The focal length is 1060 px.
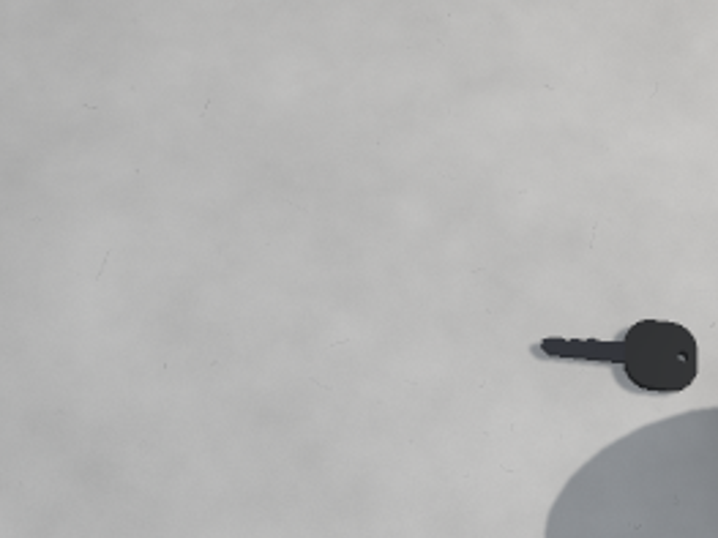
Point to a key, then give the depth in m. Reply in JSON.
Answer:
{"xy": [640, 353], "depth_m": 0.378}

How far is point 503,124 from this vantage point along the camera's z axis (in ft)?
1.403

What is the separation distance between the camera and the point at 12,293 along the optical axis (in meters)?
0.388

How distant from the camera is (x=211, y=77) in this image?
434 mm

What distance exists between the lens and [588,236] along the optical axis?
404 mm

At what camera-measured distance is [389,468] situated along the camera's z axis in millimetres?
360

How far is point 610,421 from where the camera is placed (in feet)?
1.212
